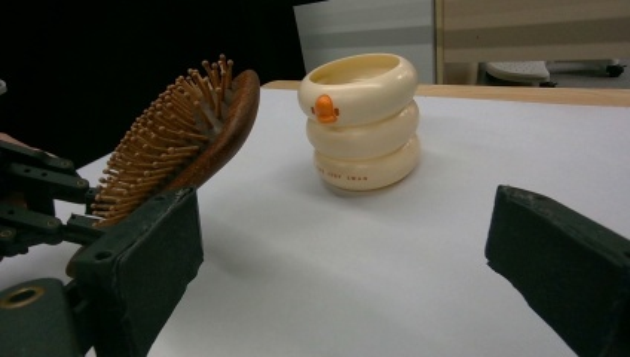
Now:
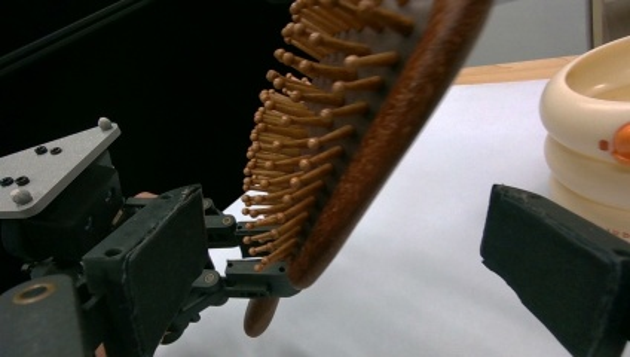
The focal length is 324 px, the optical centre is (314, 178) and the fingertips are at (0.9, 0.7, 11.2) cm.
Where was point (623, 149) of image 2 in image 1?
[319, 112]
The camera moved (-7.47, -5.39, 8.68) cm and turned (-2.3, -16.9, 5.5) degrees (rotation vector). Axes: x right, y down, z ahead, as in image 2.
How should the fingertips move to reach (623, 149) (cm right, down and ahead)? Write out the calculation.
Same point in image 1: (319, 112)
Lens distortion: small
With the camera's turn undone = (319, 112) rotated by (2.3, 16.9, -5.5) degrees = (411, 90)
Shift in x = 411 - 623 = -212 px
Pixels from centre = 411 - 314 = 97 px
Depth = (focal length * move right - pixels from centre * move ahead) / shift = (324 * (-7.47) - 97 * 8.68) / (-212) = (-2420.28 - 841.96) / (-212) = -3262.24 / (-212) = 15.4 cm
Right of the camera = (x - centre x) * depth / focal length = (623 - 314) * 15.4 / 324 = 14.7 cm
Down from the camera = (y - centre y) * depth / focal length = (149 - 178) * 15.4 / 324 = -1.4 cm
Offset = (right, down, depth) - fingertips = (14.7, -1.4, 15.4) - (0.9, 0.7, 11.2) = (13.8, -2.1, 4.2) cm
If I closed now, would that point be between the fingertips? no
